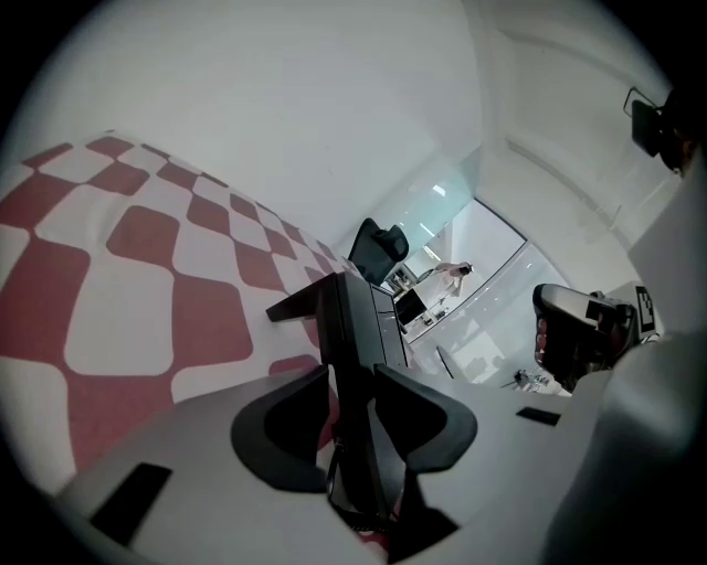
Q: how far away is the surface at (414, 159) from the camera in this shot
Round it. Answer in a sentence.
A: Measured from the camera, the surface at (414, 159) is 41 inches away.
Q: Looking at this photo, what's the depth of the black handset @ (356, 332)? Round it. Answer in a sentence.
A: The black handset @ (356, 332) appears at a camera distance of 4 inches.
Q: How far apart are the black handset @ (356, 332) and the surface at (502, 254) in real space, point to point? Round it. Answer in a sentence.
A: As the crow flies, the black handset @ (356, 332) to the surface at (502, 254) is 91 inches.
